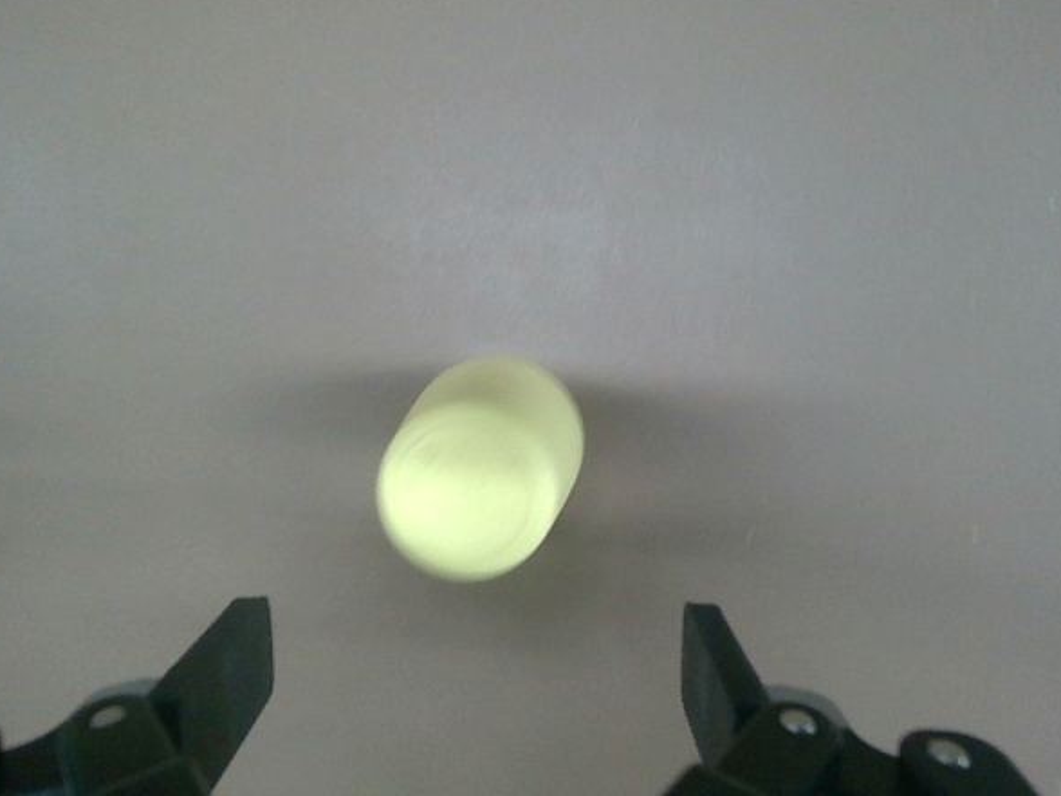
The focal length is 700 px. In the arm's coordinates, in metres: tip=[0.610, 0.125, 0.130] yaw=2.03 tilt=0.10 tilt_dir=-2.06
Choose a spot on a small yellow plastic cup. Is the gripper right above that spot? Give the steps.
Small yellow plastic cup: pixel (482, 466)
Where the gripper would land: (503, 549)
Error right in the picture ≈ -0.006 m
Error up in the picture ≈ 0.026 m
Picture right, in the arm's axes = (cos(yaw), sin(yaw)) = (cos(2.03), sin(2.03)) = (-0.443, 0.896)
Picture up, in the arm's axes = (-sin(yaw), cos(yaw)) = (-0.896, -0.443)
Move = error right × picture right + error up × picture up = -0.006 × (-0.443, 0.896) + 0.026 × (-0.896, -0.443) = (-0.021, -0.017) m
New position = tip + move = (0.610, 0.125) + (-0.021, -0.017) = (0.589, 0.108) m
Distance to move = √((-0.021)² + (-0.017)²) = 0.027 m
Lined up (within 0.02 m)? 0.027 ≥ 0.02, so no
